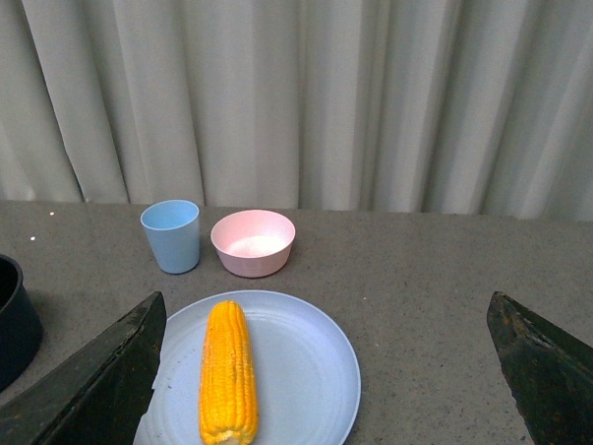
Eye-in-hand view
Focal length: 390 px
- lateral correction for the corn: Left 57 millimeters
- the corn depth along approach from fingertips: 130 millimeters
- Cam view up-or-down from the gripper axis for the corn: Down
